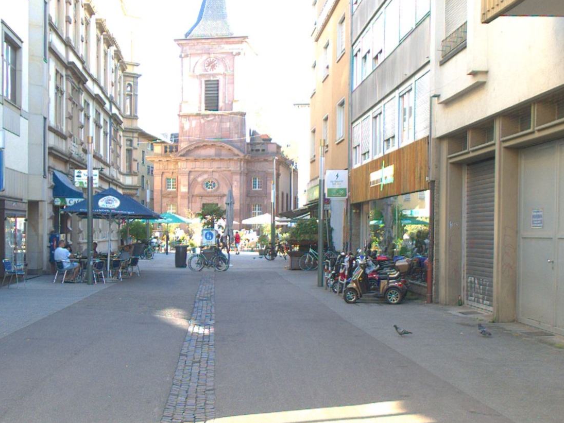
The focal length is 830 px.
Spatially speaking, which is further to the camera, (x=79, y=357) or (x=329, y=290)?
(x=329, y=290)

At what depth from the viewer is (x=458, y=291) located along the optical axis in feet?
63.3

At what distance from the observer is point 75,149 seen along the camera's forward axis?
3680 cm

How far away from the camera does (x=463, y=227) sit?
63.4ft

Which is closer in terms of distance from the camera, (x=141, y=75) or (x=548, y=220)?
(x=548, y=220)

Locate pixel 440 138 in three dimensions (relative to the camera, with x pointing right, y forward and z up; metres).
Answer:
(3.67, 19.83, 1.62)

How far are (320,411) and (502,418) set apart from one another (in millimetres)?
1590

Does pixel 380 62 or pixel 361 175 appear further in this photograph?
pixel 361 175

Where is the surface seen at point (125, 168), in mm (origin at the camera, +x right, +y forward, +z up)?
(-10746, 56825, 2849)

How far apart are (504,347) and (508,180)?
4327 millimetres

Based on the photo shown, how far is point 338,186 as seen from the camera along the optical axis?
104 ft

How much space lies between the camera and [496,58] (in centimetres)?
1575

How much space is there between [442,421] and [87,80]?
109 ft

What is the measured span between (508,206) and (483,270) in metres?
2.74

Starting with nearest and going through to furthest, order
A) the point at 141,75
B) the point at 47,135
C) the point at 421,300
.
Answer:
the point at 421,300, the point at 47,135, the point at 141,75

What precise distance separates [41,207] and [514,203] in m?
18.8

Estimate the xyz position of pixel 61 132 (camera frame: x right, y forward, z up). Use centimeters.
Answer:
(-875, 3254, 298)

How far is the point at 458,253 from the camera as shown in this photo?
19333 millimetres

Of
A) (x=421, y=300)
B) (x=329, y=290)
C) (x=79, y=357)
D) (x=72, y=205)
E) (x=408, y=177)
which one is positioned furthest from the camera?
(x=72, y=205)

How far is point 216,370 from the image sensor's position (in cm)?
1021

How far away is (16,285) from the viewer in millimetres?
24427

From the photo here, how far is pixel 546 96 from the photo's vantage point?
13.8m

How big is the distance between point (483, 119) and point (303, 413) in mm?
10440
